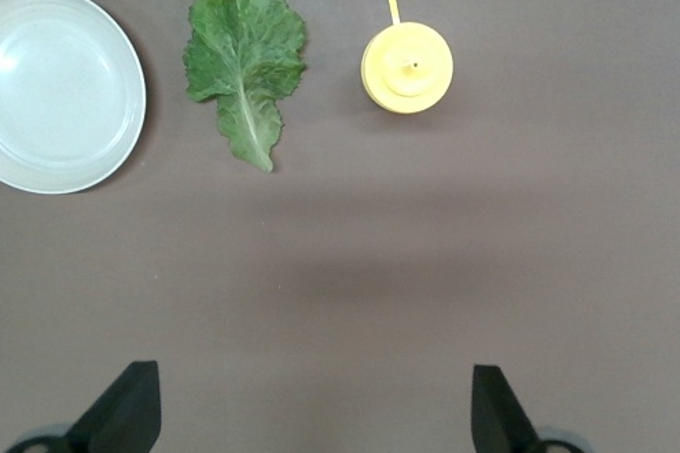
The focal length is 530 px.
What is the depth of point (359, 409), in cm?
58.9
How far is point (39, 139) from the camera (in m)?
0.527
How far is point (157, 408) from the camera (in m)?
0.148
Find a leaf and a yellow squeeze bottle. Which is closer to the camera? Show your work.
Leaf: pixel (241, 59), depth ≈ 50.4 cm
Yellow squeeze bottle: pixel (405, 59), depth ≈ 35.2 cm
Compare the depths: 35.2 < 50.4
Closer to the camera: yellow squeeze bottle
